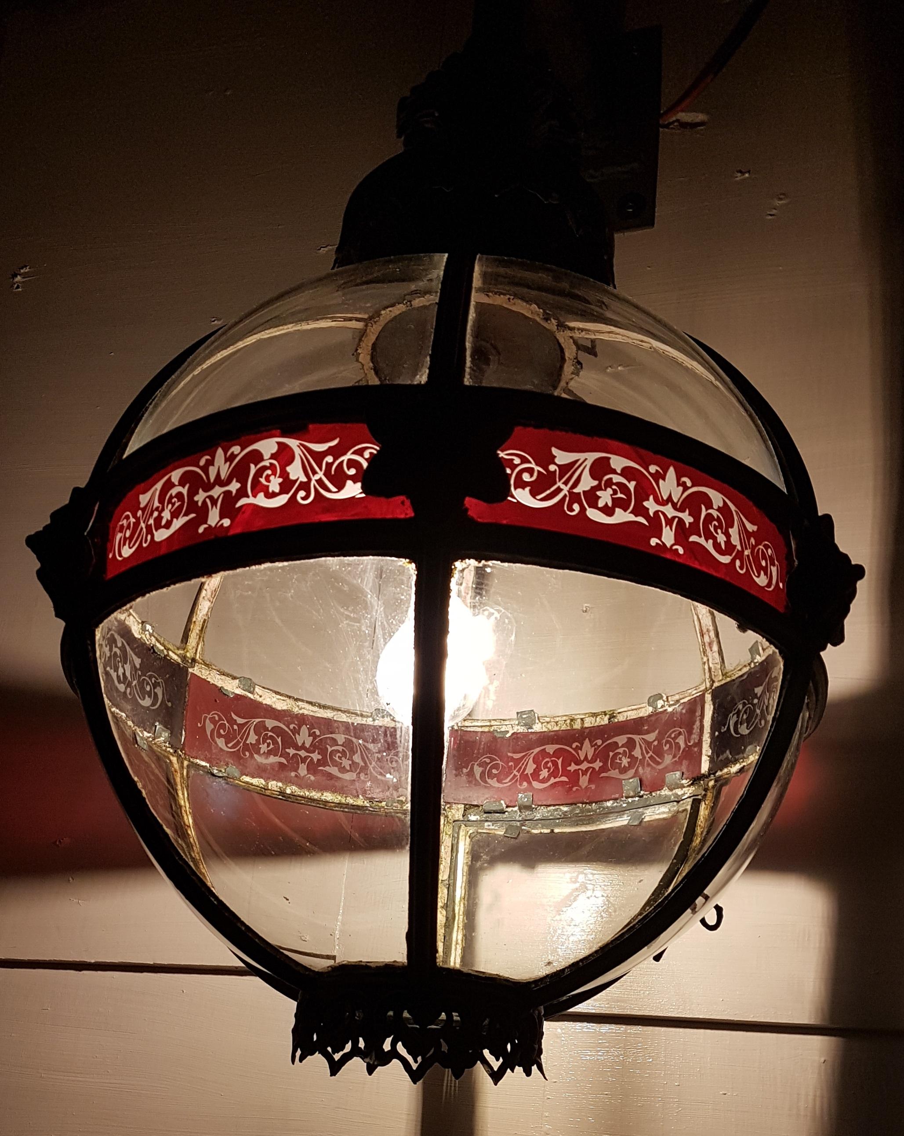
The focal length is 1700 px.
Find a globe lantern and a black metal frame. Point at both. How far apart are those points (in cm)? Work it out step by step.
Globe lantern: pixel (452, 608), depth: about 90.6 cm
Black metal frame: pixel (430, 620), depth: about 81.4 cm
Gap across the image: about 1.2 cm
Depth gap = 90.6 - 81.4 = 9.2 cm
Distance = sqrt(gap across the image^2 + depth gap^2) = sqrt(1.2^2 + 9.2^2) = 9.3 cm
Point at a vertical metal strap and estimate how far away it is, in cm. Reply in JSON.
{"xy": [436, 625], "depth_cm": 81.5}
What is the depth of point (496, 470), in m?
0.81
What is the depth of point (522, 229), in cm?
98.4
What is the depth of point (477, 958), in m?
0.85
